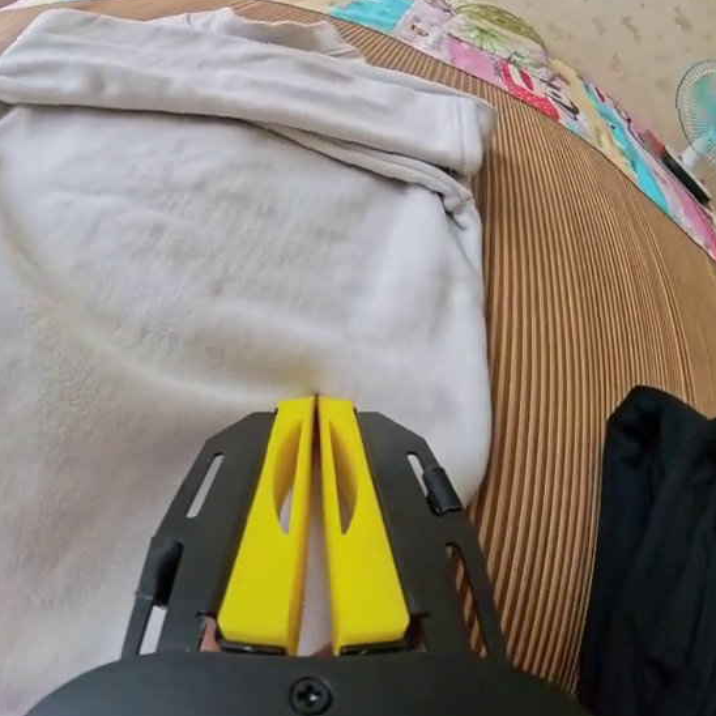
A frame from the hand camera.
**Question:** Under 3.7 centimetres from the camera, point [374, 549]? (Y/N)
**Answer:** N

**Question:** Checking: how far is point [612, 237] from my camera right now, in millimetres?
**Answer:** 444 millimetres

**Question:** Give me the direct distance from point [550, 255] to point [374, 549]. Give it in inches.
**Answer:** 14.6 inches

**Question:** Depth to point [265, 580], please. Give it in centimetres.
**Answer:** 6.0 centimetres

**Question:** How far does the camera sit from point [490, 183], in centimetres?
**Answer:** 37.7 centimetres

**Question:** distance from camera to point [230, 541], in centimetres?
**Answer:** 6.7 centimetres

